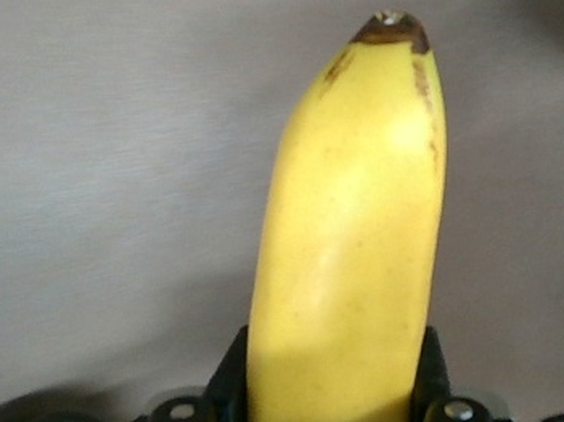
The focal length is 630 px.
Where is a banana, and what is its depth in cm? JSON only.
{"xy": [357, 188], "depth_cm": 12.3}
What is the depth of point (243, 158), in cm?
18.4
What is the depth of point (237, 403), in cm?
12.8
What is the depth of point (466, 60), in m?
0.18
